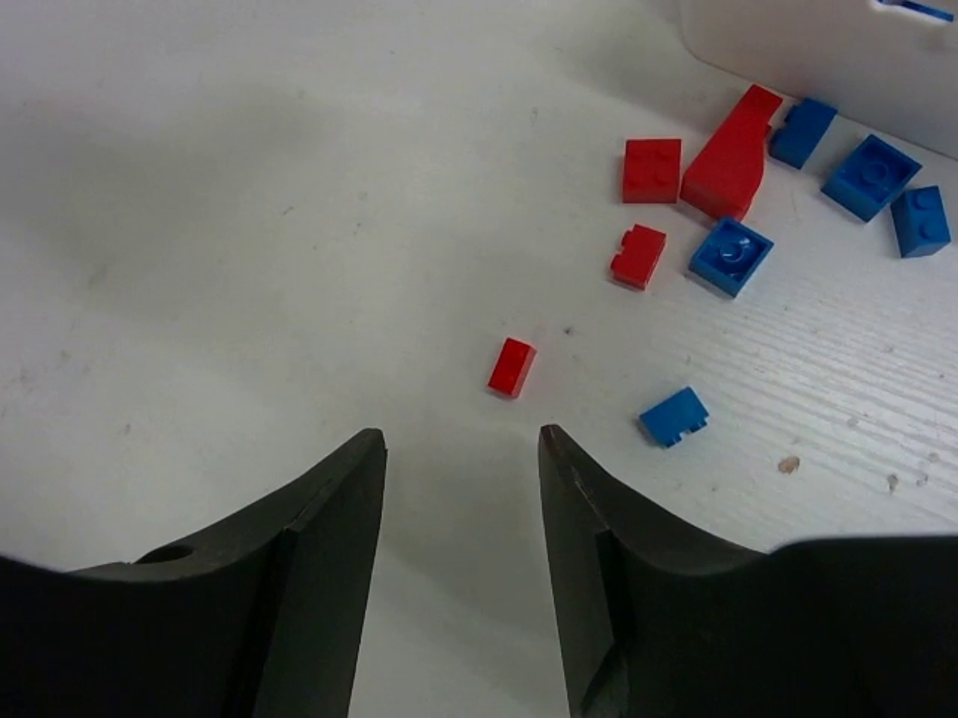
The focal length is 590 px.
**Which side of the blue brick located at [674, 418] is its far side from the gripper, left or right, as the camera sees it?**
right

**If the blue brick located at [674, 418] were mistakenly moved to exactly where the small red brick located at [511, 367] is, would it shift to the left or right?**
left

